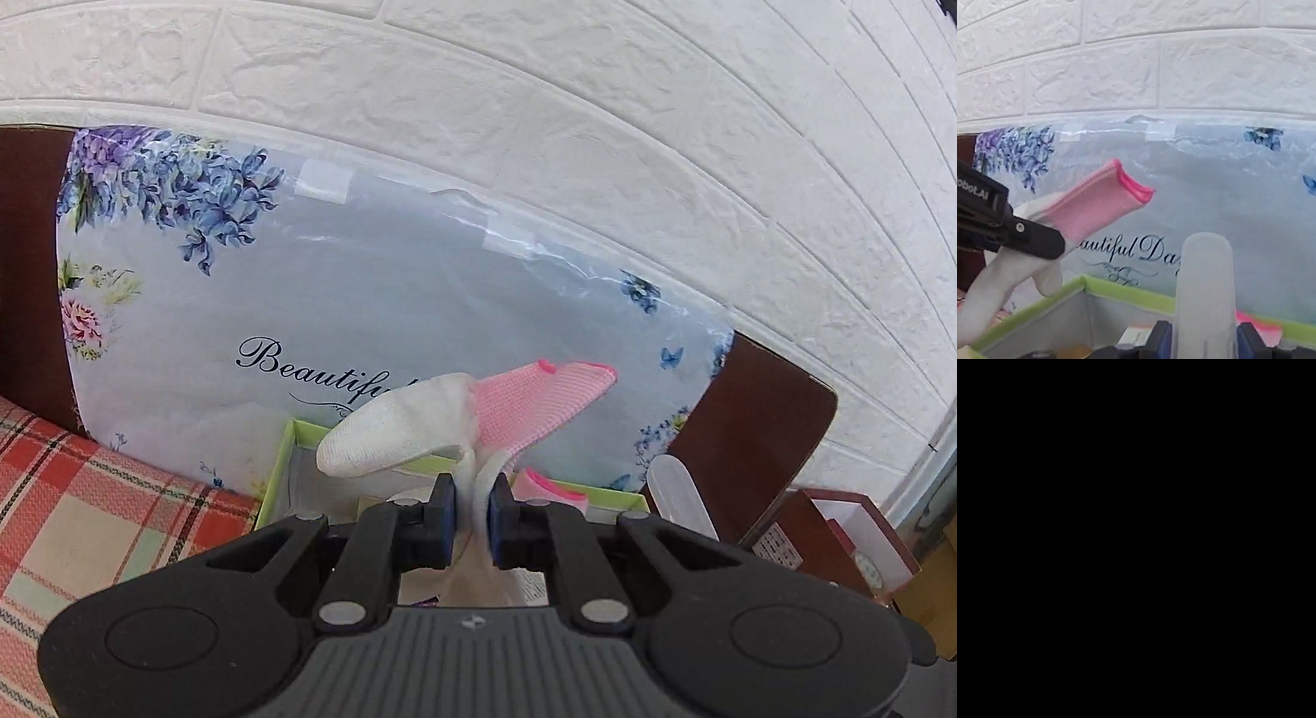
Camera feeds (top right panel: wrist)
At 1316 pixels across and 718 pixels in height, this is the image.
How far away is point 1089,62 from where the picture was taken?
1.331 ft

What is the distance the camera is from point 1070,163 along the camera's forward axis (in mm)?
403

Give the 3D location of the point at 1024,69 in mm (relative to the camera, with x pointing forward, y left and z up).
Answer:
(466, 147, 144)

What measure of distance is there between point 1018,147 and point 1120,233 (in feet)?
0.571

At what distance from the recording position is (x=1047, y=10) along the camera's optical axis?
17.06 inches

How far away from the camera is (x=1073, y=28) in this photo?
0.414 m

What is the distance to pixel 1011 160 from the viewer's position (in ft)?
1.504

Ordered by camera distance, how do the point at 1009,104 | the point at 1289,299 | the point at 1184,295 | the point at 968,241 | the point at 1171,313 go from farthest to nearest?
the point at 1009,104
the point at 1171,313
the point at 1289,299
the point at 968,241
the point at 1184,295

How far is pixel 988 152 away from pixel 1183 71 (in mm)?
286

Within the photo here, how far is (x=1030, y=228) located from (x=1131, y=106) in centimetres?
20.7

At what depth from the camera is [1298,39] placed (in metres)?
0.285

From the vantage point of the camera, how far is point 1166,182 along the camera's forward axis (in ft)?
1.124

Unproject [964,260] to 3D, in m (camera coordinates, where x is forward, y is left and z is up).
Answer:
(0.576, 0.287, -0.120)

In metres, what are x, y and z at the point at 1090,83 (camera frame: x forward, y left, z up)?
(0.409, 0.052, 0.105)

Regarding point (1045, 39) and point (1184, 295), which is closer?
point (1184, 295)

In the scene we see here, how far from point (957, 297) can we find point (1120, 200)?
474 mm

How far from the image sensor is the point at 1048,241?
0.730ft

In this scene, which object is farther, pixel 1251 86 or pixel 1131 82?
pixel 1131 82

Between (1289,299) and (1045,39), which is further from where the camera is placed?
(1045,39)

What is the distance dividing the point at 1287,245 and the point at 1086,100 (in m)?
0.259

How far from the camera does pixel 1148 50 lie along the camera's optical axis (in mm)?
365

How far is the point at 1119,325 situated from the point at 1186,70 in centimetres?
26.0

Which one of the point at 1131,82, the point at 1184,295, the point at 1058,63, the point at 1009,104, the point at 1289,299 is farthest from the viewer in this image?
the point at 1009,104
